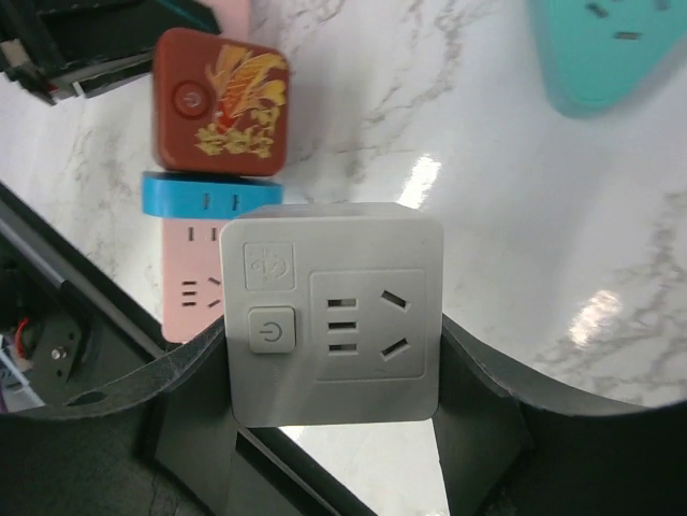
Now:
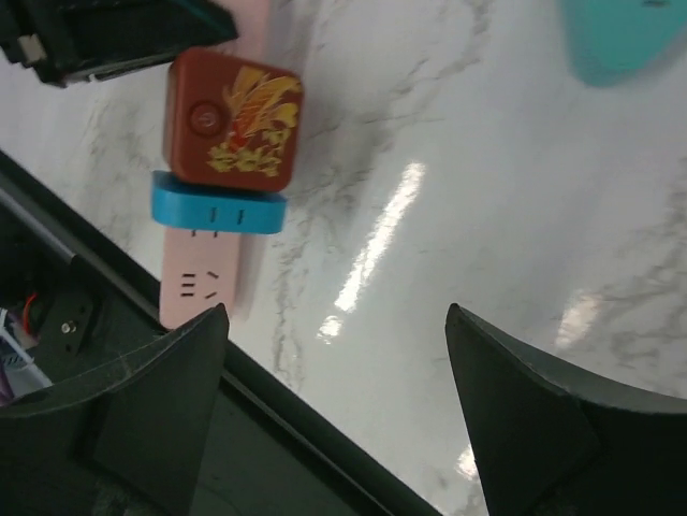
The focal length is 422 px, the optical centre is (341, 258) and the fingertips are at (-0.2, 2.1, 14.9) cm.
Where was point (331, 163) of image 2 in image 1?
[305, 195]
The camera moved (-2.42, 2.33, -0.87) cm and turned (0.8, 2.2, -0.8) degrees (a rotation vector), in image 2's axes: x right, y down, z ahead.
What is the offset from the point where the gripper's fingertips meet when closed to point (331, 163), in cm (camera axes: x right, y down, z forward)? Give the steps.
Match in image 1: (305, 195)
Lens distortion: small
Without the rotation = (305, 195) rotated by (-0.8, -2.2, 0.8) degrees = (290, 200)
Disparity in x = 290 - 331 = -41 px
Pixels from centre = 290 - 341 = -51 px
Depth = (focal length * move right - pixels from centre * move ahead) / disparity = (422 * (-2.42) - (-51) * (-0.87)) / (-41) = (-1021.24 - 44.37) / (-41) = -1065.61 / (-41) = 26.0 cm
Right of the camera = (x - centre x) * depth / focal length = (331 - 341) * 26.0 / 422 = -0.6 cm
Down from the camera = (y - centre y) * depth / focal length = (163 - 258) * 26.0 / 422 = -5.9 cm
Offset = (right, down, depth) - fingertips = (-0.6, -5.9, 26.0) - (-0.2, 2.1, 14.9) = (-0.4, -8.0, 11.1) cm
If I closed now, would that point be between the fingertips? no
